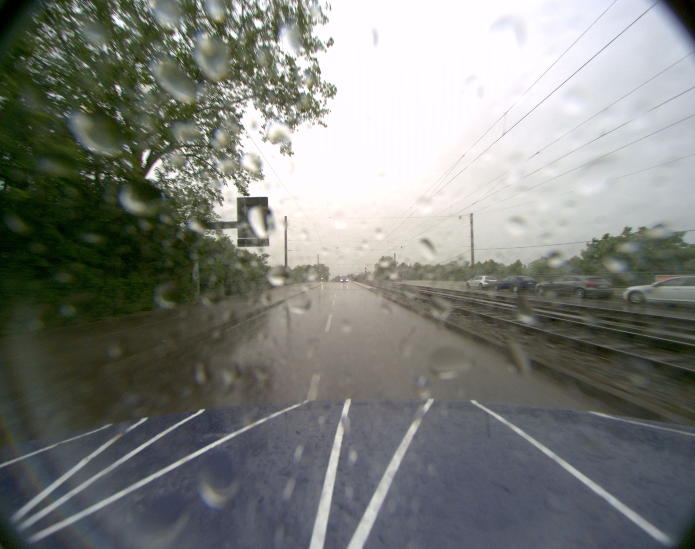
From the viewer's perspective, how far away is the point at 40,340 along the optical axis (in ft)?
20.2

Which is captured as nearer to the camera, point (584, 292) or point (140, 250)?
point (140, 250)

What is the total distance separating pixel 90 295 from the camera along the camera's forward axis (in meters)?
7.88

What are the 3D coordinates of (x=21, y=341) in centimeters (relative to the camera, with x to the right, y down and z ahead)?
(-812, 160, 605)

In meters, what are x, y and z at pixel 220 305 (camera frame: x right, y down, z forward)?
(-6.92, 1.54, 13.19)

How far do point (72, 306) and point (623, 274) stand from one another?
3566 centimetres

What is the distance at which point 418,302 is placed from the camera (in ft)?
42.9

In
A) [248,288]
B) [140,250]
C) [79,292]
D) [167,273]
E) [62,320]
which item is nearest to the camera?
[62,320]

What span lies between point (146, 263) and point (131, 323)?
2.61m

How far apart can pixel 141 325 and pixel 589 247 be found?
37.9 m

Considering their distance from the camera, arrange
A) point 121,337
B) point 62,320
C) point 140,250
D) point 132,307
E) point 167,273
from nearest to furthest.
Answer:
point 121,337 → point 62,320 → point 132,307 → point 140,250 → point 167,273

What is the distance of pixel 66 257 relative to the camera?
25.1 ft

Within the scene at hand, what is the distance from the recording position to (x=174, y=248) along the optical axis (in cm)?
1203

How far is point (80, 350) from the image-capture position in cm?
546

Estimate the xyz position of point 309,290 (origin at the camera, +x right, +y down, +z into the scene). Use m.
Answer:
(-4.50, 1.51, 27.86)

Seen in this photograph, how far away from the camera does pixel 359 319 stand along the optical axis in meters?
8.81

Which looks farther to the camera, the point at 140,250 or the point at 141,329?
the point at 140,250

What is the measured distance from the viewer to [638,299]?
481 inches

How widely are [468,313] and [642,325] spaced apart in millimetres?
4532

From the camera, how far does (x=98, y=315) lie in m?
8.07

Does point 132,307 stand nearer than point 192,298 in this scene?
Yes

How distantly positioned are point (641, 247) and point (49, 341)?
1447 inches

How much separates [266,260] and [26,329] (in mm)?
21750
